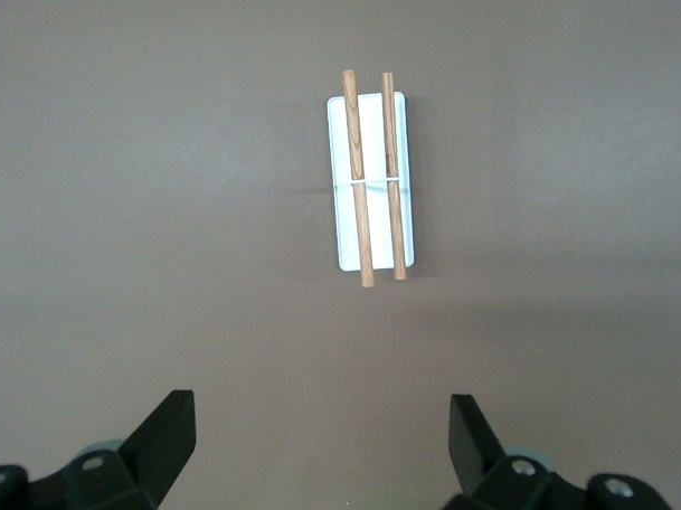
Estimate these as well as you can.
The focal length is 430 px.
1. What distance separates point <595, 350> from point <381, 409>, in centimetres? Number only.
32.4
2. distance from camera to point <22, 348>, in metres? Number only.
0.674
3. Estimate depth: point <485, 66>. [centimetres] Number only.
57.9
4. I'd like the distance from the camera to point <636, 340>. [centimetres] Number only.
61.2
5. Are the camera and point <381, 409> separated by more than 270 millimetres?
yes
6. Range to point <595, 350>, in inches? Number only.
24.3
